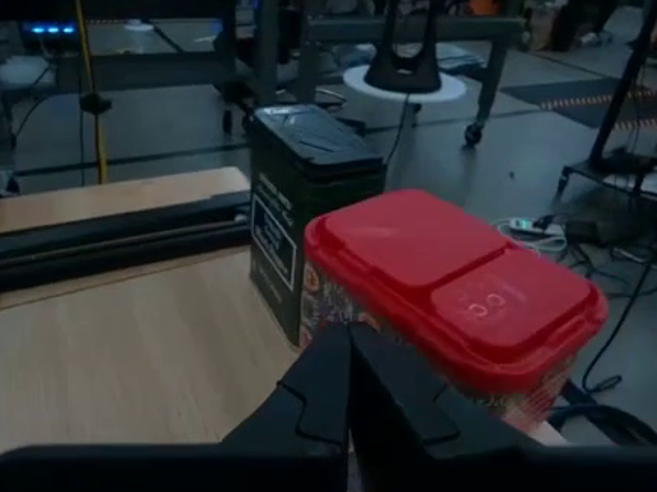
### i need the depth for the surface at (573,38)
The camera is 4.853 m from the surface at (573,38).

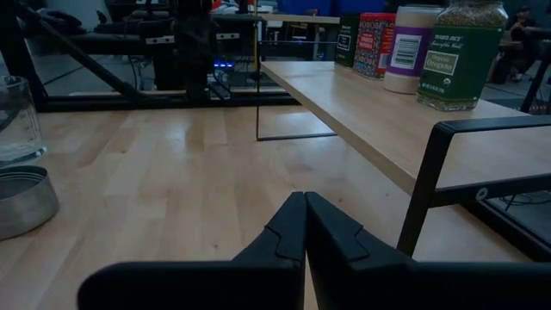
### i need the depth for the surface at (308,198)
The camera is 0.097 m from the surface at (308,198).

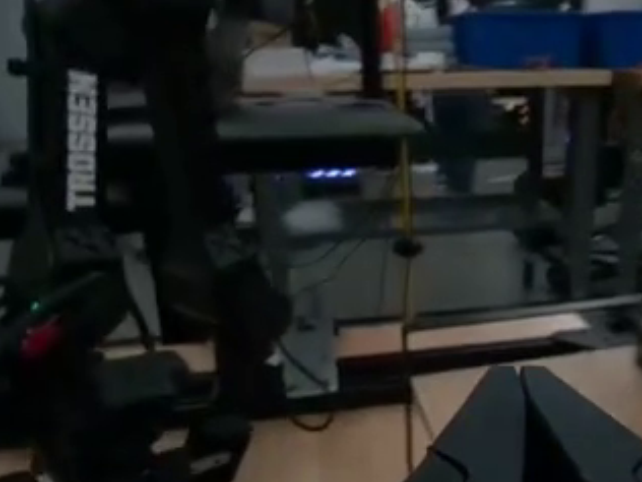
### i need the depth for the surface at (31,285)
The camera is 0.475 m from the surface at (31,285).

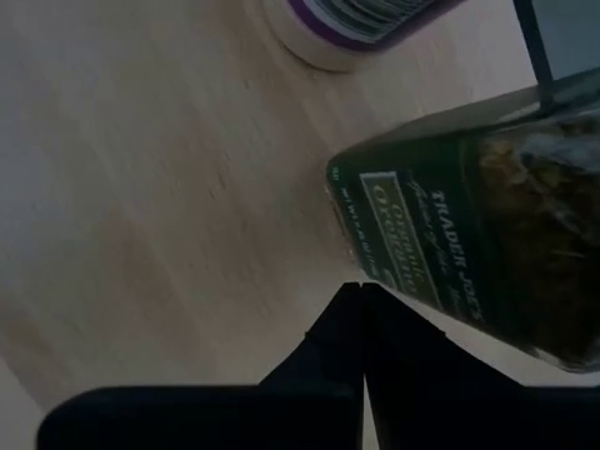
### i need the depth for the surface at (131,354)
The camera is 0.118 m from the surface at (131,354).

